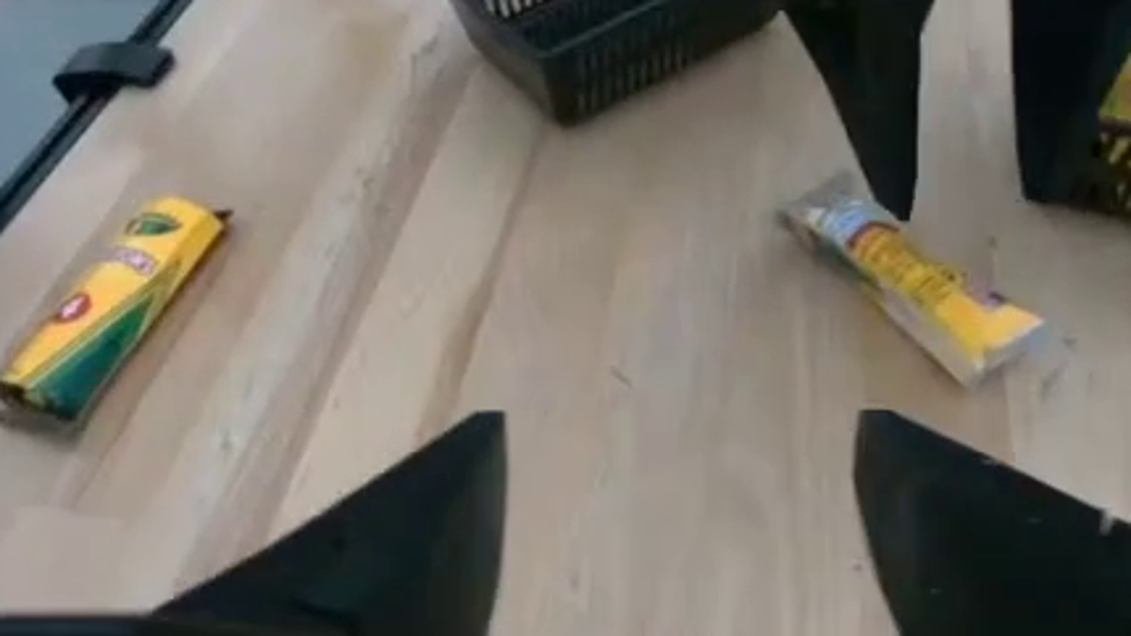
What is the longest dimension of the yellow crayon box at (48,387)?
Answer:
around 10.5 centimetres
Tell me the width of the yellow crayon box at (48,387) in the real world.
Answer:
Somewhere near 3.1 centimetres.
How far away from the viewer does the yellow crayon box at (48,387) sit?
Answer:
I'd say 30.1 centimetres.
